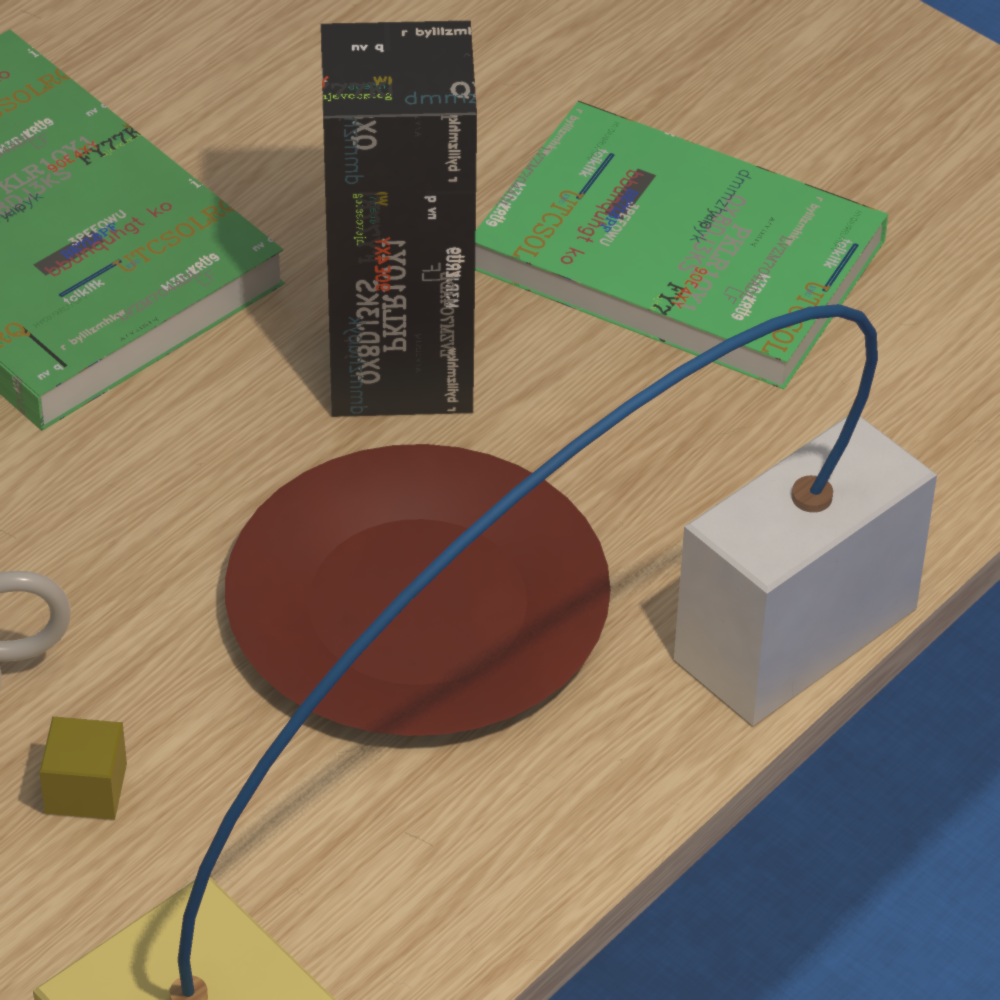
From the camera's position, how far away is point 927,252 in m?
1.955

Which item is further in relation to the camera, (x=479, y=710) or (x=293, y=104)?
(x=293, y=104)

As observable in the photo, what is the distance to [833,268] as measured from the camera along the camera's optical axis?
1.915 metres

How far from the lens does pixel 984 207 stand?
77.94 inches

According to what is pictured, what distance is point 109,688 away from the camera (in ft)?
5.714

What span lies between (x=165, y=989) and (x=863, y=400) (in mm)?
409

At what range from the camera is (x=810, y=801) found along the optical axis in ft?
8.396

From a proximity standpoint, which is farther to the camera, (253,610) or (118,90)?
(118,90)

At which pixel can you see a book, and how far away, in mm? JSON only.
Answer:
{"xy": [677, 241], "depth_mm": 1928}

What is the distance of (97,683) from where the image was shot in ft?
5.721

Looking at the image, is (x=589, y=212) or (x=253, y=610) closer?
(x=253, y=610)

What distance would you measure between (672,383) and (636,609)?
0.331 meters

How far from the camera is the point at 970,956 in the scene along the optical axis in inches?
97.29

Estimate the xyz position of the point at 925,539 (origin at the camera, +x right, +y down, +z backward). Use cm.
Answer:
(20.6, 1.9, -174.2)

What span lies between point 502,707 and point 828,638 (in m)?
0.161

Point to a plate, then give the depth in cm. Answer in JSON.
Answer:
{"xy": [456, 628], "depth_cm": 176.5}

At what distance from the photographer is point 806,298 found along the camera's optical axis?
6.232 feet

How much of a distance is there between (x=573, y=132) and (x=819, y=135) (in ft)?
0.467

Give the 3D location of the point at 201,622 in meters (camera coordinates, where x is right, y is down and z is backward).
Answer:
(-0.147, 0.060, -1.771)
